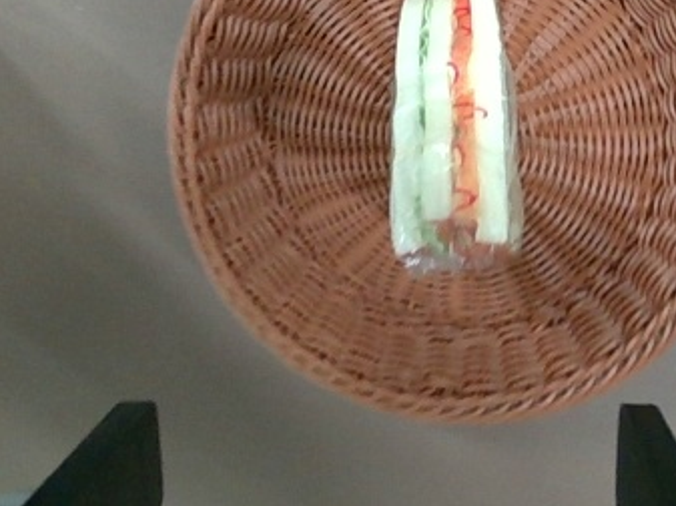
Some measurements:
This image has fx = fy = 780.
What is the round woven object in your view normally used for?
Holding or carrying things
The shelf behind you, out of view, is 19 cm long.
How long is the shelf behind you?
The shelf behind you is 19 cm long.
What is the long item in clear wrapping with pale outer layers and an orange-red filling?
It looks like a wrapped sandwich.
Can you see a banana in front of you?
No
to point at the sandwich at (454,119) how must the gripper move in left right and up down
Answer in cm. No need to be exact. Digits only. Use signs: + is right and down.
[+1, -4]
